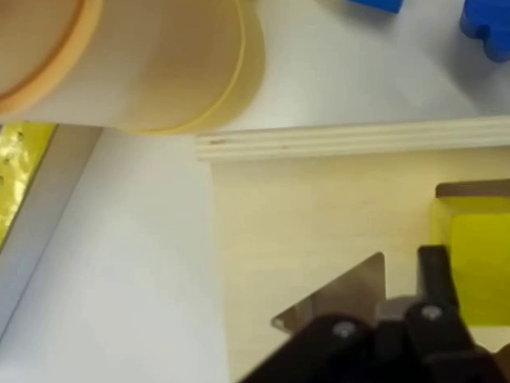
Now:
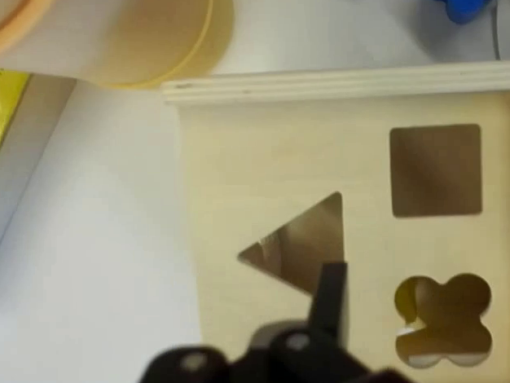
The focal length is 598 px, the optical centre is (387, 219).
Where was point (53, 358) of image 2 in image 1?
out of view
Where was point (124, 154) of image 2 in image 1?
[151, 200]
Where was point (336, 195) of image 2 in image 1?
[378, 255]
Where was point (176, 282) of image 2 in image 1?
[203, 333]
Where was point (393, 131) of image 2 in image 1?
[440, 186]
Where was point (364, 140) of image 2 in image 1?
[408, 196]
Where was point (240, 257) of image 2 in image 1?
[274, 322]
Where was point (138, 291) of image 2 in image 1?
[163, 342]
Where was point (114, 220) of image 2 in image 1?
[140, 268]
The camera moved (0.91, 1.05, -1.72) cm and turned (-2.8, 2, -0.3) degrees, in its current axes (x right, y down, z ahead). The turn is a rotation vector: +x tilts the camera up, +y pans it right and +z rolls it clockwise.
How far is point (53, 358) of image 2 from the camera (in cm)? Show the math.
Match in image 1: out of view, so can't triangulate
Estimated depth ≈ 36.8 cm
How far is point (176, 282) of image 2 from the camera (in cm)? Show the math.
Match in image 1: (203, 333)
Lens distortion: small
With the camera's turn undone = (203, 333) rotated by (2.8, -2, 0.3) degrees = (181, 303)
Disparity in y = 303 − 282 = 21 px
Pixels from centre = 303 − 219 = 84 px
Depth = (focal length × move down − pixels from centre × move ahead) / disparity = (598 × 1.05 − 84 × (-1.72)) / 21 = (627.9 − (-144.48)) / 21 = 772.38 / 21 = 36.8 cm
